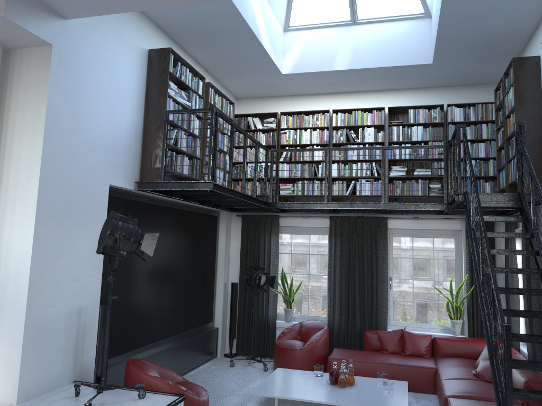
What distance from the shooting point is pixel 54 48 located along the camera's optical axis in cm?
413

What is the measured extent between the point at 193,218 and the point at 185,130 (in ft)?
5.30

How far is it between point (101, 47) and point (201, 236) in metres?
3.48

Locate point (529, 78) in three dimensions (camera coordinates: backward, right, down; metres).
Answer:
(-5.45, 3.00, -1.23)

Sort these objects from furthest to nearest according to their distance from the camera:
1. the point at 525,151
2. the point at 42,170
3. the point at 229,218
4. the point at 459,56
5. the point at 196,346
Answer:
1. the point at 229,218
2. the point at 196,346
3. the point at 459,56
4. the point at 525,151
5. the point at 42,170

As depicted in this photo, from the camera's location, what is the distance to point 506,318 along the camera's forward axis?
22.8 ft

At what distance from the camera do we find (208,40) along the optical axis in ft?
20.5

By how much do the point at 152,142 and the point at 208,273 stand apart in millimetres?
2935

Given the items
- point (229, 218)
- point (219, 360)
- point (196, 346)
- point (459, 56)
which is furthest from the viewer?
point (229, 218)

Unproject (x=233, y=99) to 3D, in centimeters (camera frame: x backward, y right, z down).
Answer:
(-845, -68, -152)

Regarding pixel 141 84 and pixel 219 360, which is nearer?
pixel 141 84

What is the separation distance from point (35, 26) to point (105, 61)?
0.95m

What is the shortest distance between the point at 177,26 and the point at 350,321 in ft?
16.6

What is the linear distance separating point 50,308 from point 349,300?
15.5 feet

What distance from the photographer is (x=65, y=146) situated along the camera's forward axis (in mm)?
4260

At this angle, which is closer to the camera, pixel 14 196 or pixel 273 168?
pixel 14 196

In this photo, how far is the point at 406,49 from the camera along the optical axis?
6.86 metres

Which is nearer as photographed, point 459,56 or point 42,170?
point 42,170

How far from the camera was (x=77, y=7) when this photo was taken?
4063 mm

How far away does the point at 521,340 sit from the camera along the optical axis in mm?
3805

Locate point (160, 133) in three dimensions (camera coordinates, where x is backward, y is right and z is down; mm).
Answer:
(-5441, -1280, -589)

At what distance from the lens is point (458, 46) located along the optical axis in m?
6.14

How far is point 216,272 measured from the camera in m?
7.96
